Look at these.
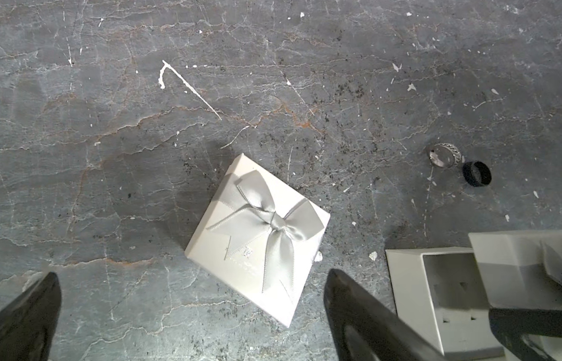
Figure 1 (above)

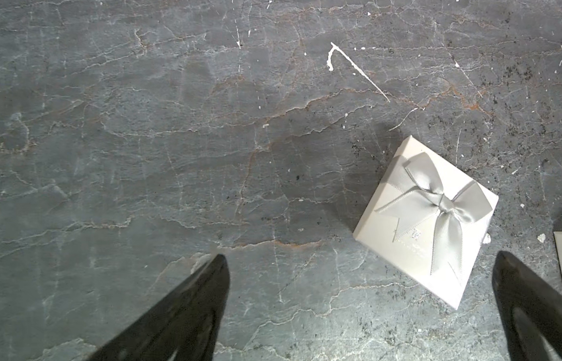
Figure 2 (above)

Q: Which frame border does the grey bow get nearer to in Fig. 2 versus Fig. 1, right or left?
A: right
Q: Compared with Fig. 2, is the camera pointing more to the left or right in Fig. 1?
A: right
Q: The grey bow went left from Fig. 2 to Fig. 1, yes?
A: yes
